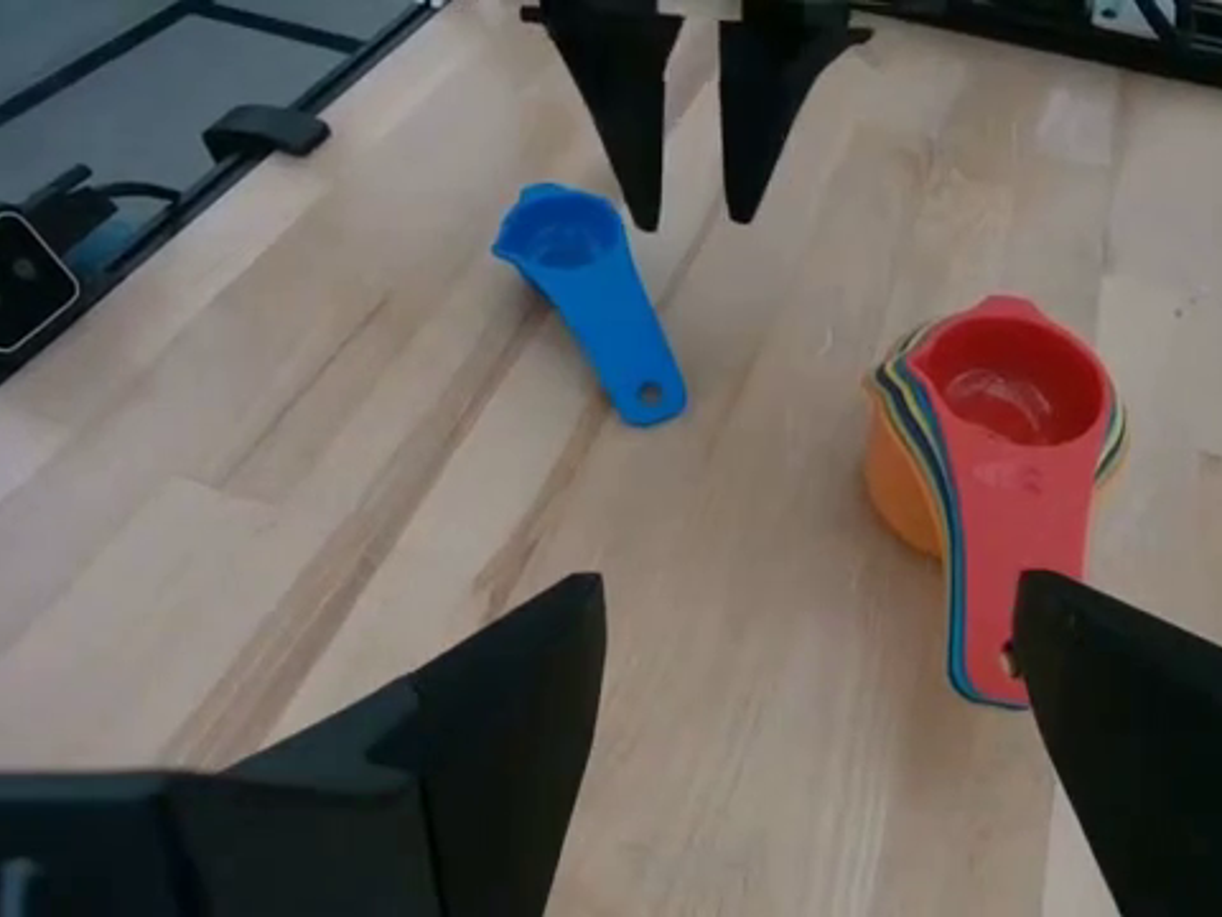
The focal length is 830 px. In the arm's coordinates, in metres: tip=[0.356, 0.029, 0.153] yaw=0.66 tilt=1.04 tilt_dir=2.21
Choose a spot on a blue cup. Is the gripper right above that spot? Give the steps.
Blue cup: pixel (561, 240)
Spot straight below the gripper: (740, 879)
Gap right in the image ≈ -0.077 m
Gap up in the image ≈ 0.240 m
Image right, in the arm's axes = (cos(yaw), sin(yaw)) = (cos(0.66), sin(0.66)) = (0.790, 0.613)
Image up, in the arm's axes = (-sin(yaw), cos(yaw)) = (-0.613, 0.790)
Move = gap right × image right + gap up × image up = -0.077 × (0.790, 0.613) + 0.240 × (-0.613, 0.790) = (-0.208, 0.142) m
Goal = tip + move = (0.356, 0.029) + (-0.208, 0.142) = (0.148, 0.171) m
Length of the move = √((-0.208)² + 0.142²) = 0.252 m
Lined up (within 0.02 m)? 0.252 ≥ 0.02, so no
